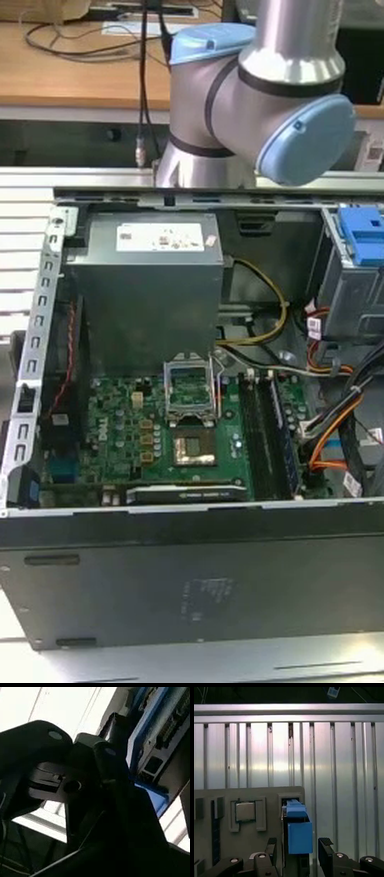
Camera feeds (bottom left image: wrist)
the spot at [7, 714] distance from viewpoint - 30.8 cm.
farthest of the spot at [188, 702] and the spot at [98, 697] - The spot at [98, 697].
distance to the spot at [99, 692] minus distance to the spot at [174, 703] - 15.5 cm.
camera proximity the spot at [154, 782] vs the spot at [21, 762] - The spot at [21, 762].
estimated 3D distance, the spot at [99, 692] to the spot at [21, 762] - 20.4 cm.
